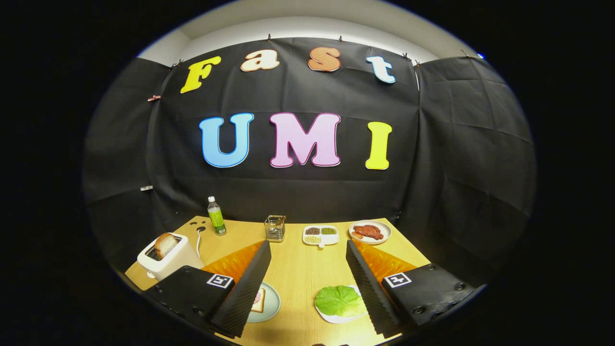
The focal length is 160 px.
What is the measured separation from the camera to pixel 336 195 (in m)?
0.839

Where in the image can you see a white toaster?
(169, 259)

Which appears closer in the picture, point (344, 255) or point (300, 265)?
point (300, 265)

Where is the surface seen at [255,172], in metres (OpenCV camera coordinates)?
(-0.288, -0.043, 0.774)

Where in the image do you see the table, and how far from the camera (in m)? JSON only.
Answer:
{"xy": [298, 274], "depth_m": 0.417}

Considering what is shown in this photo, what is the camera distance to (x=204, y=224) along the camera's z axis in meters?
0.699

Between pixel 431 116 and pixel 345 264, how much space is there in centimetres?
109.4

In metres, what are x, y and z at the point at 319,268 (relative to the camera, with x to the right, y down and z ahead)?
(0.024, 0.341, 0.445)

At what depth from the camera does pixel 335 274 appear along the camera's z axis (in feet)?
1.349

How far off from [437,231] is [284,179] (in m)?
1.035

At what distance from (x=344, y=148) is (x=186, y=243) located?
0.814 metres

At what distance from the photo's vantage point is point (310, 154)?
77.8cm

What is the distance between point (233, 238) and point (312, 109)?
81.1 centimetres

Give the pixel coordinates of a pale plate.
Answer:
(273, 303)

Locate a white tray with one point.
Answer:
(331, 318)

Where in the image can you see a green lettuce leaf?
(340, 300)

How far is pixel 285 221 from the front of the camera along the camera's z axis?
2.765ft

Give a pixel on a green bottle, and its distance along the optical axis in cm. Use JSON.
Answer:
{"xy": [216, 216], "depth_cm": 59.5}

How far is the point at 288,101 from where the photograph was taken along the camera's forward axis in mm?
710

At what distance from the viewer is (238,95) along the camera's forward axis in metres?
0.674

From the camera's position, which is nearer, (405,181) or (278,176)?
(278,176)

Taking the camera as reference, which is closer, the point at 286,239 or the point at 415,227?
the point at 286,239

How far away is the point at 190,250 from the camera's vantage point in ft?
0.967
